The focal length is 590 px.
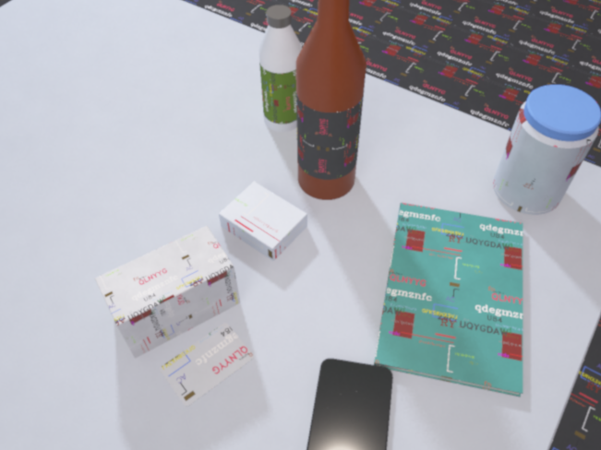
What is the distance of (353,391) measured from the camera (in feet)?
1.951

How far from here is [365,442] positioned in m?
0.564

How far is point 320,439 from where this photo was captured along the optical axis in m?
0.566

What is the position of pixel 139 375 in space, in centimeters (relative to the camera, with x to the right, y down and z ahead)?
(-16.8, 15.8, 61.5)

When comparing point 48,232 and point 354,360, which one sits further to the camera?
point 48,232

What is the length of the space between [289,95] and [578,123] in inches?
13.92

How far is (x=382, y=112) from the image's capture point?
2.803 ft

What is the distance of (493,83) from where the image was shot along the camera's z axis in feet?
6.683

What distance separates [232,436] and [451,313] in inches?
10.49

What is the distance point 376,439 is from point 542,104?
0.401m

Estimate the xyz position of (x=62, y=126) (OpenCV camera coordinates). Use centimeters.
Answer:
(-34.1, -14.1, 84.0)

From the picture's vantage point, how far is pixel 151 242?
0.717 meters

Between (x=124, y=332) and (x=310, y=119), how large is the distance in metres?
0.299

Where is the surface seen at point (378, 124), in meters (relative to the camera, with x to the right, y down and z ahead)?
(0.111, -0.143, 0.838)

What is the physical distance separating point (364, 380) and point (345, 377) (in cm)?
1.9

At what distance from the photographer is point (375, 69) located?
6.845 feet

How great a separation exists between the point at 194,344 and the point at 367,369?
0.187 metres

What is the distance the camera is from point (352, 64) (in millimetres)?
602

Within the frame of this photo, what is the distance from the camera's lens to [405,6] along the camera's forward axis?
231.8 centimetres
